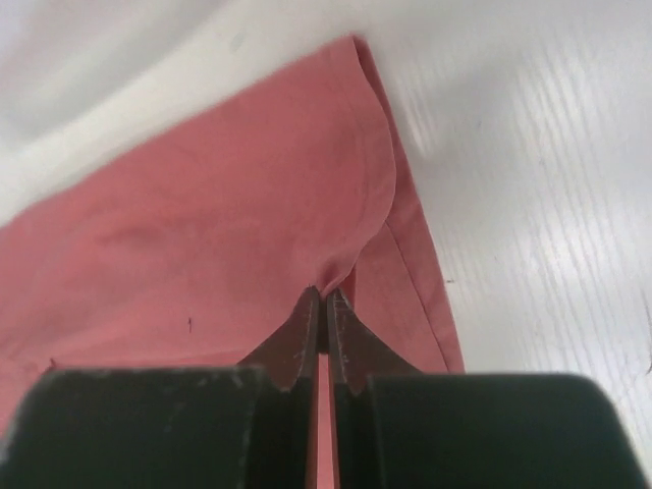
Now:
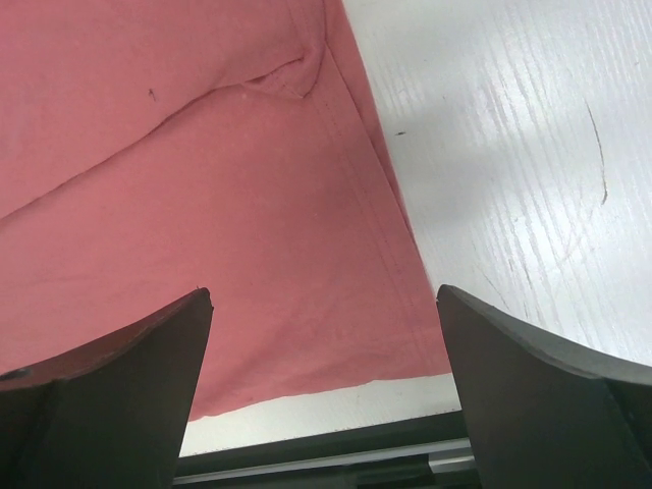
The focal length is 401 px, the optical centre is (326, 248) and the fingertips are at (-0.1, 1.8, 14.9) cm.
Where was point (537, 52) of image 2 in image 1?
[593, 233]
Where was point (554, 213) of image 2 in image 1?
[597, 372]
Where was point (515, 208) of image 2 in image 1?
[557, 362]
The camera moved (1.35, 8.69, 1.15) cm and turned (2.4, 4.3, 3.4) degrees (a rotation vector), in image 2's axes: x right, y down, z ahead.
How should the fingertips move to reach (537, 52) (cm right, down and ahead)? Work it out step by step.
Match in image 1: (593, 233)
Lens distortion: small
With the camera's turn undone = (593, 233) rotated by (-2.4, -4.3, -3.4) degrees = (550, 236)
Disparity in y = 236 - 52 = 184 px
Pixels from centre = 236 - 248 = -12 px
Depth = (focal length · move down - pixels from centre · move ahead) / disparity = (401 · 8.69 - (-12) · 1.15) / 184 = (3484.69 - (-13.8)) / 184 = 3498.49 / 184 = 19.0 cm
Right of the camera ≈ 10.2 cm
Down from the camera ≈ -9.4 cm
Offset = (right, down, depth) - fingertips = (10.2, -9.4, 19.0) - (-0.1, 1.8, 14.9) = (10.3, -11.2, 4.1) cm
Between the fingers? no
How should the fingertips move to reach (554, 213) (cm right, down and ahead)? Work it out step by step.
Match in image 1: (597, 372)
Lens distortion: small
With the camera's turn undone = (597, 372) rotated by (-2.4, -4.3, -3.4) degrees = (565, 369)
Disparity in y = 369 - 213 = 156 px
Pixels from centre = 369 - 248 = 121 px
Depth = (focal length · move down - pixels from centre · move ahead) / disparity = (401 · 8.69 - 121 · 1.15) / 156 = (3484.69 - 139.15) / 156 = 3345.54 / 156 = 21.4 cm
Right of the camera = (x - centre x) · depth / focal length = (554 - 326) · 21.4 / 401 = 12.2 cm
Down from the camera = (y - centre y) · depth / focal length = (213 - 248) · 21.4 / 401 = -1.9 cm
Offset = (right, down, depth) - fingertips = (12.2, -1.9, 21.4) - (-0.1, 1.8, 14.9) = (12.3, -3.7, 6.5) cm
Between the fingers? no
